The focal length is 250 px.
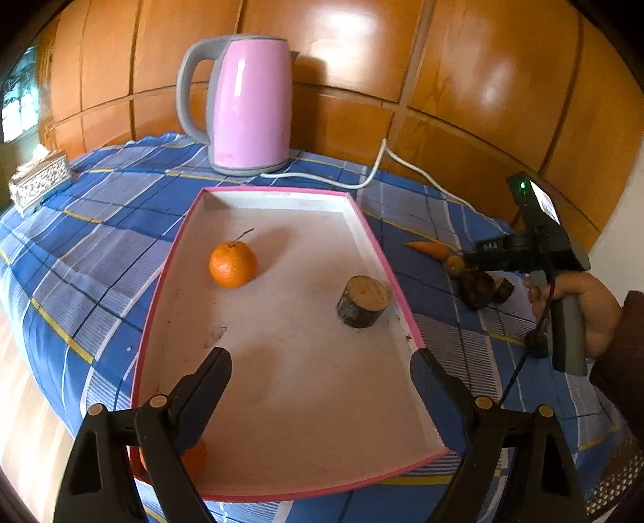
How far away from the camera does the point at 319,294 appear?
212 millimetres

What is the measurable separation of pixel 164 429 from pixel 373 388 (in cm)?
13.9

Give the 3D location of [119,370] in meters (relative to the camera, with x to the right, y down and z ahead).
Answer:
(-0.146, 0.066, 0.127)

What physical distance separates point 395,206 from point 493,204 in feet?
1.052

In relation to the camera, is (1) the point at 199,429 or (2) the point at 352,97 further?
(2) the point at 352,97

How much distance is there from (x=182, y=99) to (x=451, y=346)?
0.462 m

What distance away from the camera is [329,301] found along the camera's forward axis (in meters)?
0.208

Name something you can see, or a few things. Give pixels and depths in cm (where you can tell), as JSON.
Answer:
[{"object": "tray", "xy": [278, 201], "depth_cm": 29.1}, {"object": "orange", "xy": [232, 264], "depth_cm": 18.2}, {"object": "log slice", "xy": [363, 301], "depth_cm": 17.9}, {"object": "kettle", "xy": [246, 105], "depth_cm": 28.2}, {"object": "cloth-covered worktop", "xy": [101, 225]}, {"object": "box", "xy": [38, 181]}]

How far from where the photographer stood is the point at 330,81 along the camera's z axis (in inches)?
15.02

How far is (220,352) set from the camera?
0.098m

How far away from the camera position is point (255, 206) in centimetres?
28.8

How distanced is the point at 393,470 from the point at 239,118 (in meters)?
0.424

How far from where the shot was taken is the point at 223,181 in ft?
1.118

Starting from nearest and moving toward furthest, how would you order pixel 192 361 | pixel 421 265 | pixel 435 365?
pixel 435 365, pixel 192 361, pixel 421 265

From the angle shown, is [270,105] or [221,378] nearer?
[221,378]

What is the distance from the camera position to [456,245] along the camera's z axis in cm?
34.1

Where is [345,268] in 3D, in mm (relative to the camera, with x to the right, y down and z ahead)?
(25, -11, 241)

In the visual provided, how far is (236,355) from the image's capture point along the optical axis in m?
0.160
